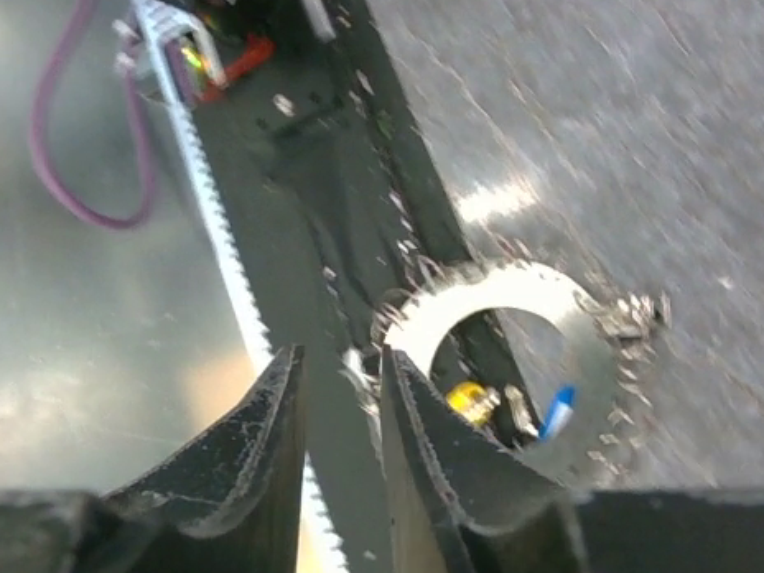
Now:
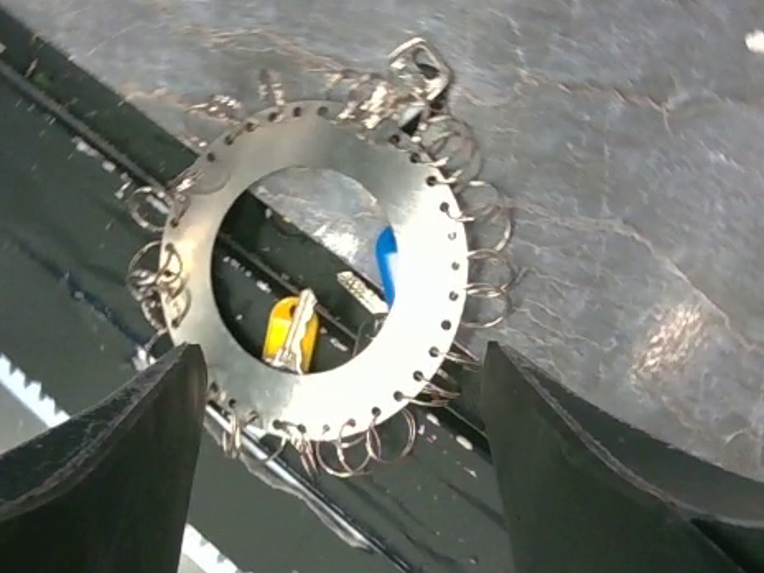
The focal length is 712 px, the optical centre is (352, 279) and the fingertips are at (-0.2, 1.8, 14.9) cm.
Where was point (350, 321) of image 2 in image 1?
[498, 422]
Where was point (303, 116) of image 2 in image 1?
[560, 286]
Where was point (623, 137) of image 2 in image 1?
[744, 429]
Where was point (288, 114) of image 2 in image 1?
[551, 278]
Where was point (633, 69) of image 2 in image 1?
out of view
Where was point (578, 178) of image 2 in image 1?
[703, 434]
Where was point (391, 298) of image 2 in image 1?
[543, 431]
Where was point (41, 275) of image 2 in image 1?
[314, 260]
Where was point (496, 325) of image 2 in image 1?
[601, 484]
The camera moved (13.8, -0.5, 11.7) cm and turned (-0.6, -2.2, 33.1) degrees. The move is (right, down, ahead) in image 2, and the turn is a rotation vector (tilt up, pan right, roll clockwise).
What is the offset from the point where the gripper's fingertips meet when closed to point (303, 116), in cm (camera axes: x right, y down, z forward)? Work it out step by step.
In image 1: (560, 286)
Lens distortion: small
Without the rotation = (560, 286) rotated by (0.6, 2.2, -33.1) degrees = (556, 155)
Disparity in x = 556 - 303 = 253 px
Pixels from centre = 556 - 352 = 204 px
Depth = (focal length · move right - pixels from centre · move ahead) / disparity = (712 · 13.8 - 204 · 11.7) / 253 = (9825.6 - 2386.8) / 253 = 7438.8 / 253 = 29.4 cm
Right of the camera = (x - centre x) · depth / focal length = (303 - 352) · 29.4 / 712 = -2.0 cm
Down from the camera = (y - centre y) · depth / focal length = (116 - 279) · 29.4 / 712 = -6.7 cm
From the fingertips = (right, down, depth) - fingertips = (-2.0, -6.7, 29.4) - (-0.2, 1.8, 14.9) = (-1.8, -8.5, 14.5) cm
If I closed now, would that point be between the fingertips? no
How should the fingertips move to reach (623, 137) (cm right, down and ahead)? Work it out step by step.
In image 1: (744, 429)
Lens distortion: small
Without the rotation = (744, 429) rotated by (0.6, 2.2, -33.1) degrees = (796, 174)
Disparity in x = 796 - 623 = 173 px
Pixels from centre = 796 - 352 = 444 px
Depth = (focal length · move right - pixels from centre · move ahead) / disparity = (712 · 13.8 - 444 · 11.7) / 173 = (9825.6 - 5194.8) / 173 = 4630.8 / 173 = 26.8 cm
Right of the camera = (x - centre x) · depth / focal length = (623 - 352) · 26.8 / 712 = 10.2 cm
Down from the camera = (y - centre y) · depth / focal length = (137 - 279) · 26.8 / 712 = -5.3 cm
From the fingertips = (right, down, depth) - fingertips = (10.2, -5.3, 26.8) - (-0.2, 1.8, 14.9) = (10.4, -7.1, 11.9) cm
If I closed now, would that point be between the fingertips? no
